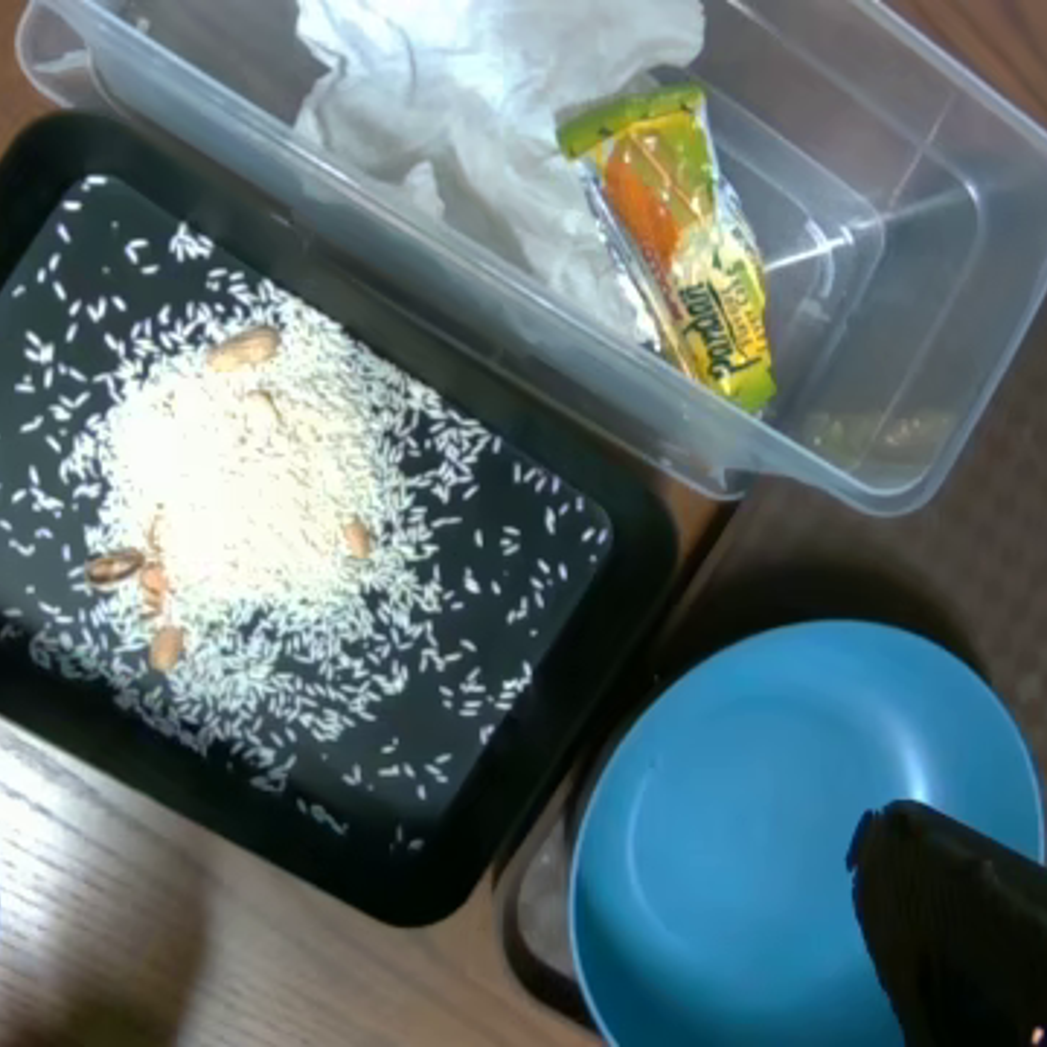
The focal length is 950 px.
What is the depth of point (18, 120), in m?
0.34
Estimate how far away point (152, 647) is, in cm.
35.6
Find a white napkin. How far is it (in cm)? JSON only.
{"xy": [446, 91], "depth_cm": 33.5}
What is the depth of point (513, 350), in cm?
36.7
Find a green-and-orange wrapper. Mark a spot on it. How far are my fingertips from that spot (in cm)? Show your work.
Where the fingertips would meet: at (408, 860), depth ≈ 9.5 cm
Green-and-orange wrapper: at (638, 143), depth ≈ 32.8 cm
Ahead = object depth - fingertip depth = 32.8 - 9.5 = 23.3 cm
Right of the fingertips ≈ 7.8 cm
Down from the fingertips ≈ -16.7 cm
Straight-line distance = sqrt(ahead^2 + right^2 + down^2) = sqrt(23.3^2 + 7.8^2 + (-16.7)^2) = 29.7 cm
